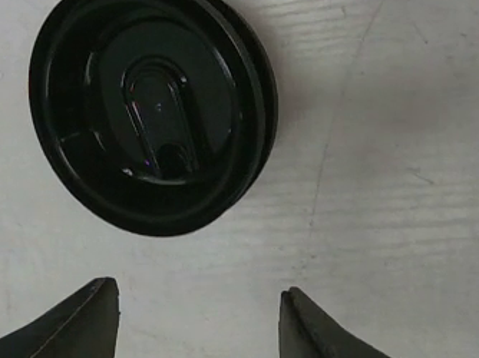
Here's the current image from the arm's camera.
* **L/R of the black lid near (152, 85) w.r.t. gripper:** Left.
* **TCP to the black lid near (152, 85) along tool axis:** 9.2 cm.
